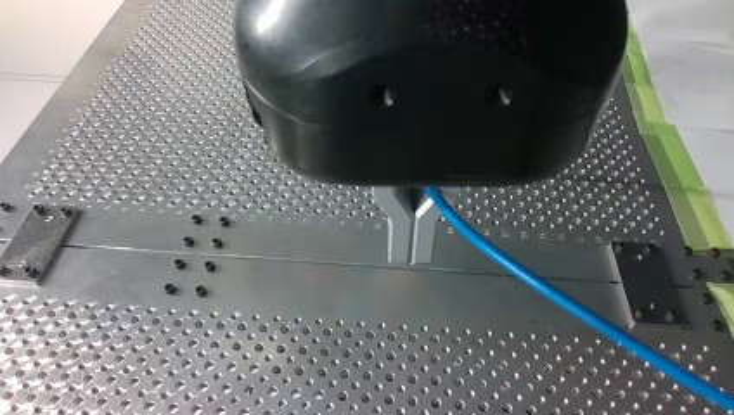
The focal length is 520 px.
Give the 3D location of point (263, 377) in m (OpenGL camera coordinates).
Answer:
(-0.095, -0.135, -0.462)

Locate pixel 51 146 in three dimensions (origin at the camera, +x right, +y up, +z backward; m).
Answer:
(-0.395, 0.096, -0.648)

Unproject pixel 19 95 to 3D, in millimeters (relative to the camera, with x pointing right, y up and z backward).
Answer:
(-491, 178, -732)

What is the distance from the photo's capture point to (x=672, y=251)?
564 millimetres

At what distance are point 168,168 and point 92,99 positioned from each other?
7.35 inches

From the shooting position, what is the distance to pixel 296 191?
609 mm

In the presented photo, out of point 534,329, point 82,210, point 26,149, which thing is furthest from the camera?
point 26,149

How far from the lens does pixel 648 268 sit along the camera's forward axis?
0.544m

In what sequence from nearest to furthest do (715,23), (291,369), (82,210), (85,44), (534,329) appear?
(291,369) → (534,329) → (82,210) → (85,44) → (715,23)

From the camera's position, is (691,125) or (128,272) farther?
(691,125)

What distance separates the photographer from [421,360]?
47.4 cm

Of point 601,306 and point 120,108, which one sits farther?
point 120,108

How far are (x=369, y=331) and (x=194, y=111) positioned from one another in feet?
1.310

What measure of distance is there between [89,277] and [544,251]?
46.6 centimetres

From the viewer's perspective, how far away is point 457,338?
0.491 metres

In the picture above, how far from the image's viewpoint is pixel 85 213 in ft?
1.897

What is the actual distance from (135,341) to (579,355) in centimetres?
40.4

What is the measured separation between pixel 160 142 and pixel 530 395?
514 mm

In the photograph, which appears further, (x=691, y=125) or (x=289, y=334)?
(x=691, y=125)

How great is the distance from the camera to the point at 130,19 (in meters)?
0.844

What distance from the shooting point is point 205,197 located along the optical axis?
23.58 inches

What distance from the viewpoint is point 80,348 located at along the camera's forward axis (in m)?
0.474

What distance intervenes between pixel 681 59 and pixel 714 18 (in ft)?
0.598
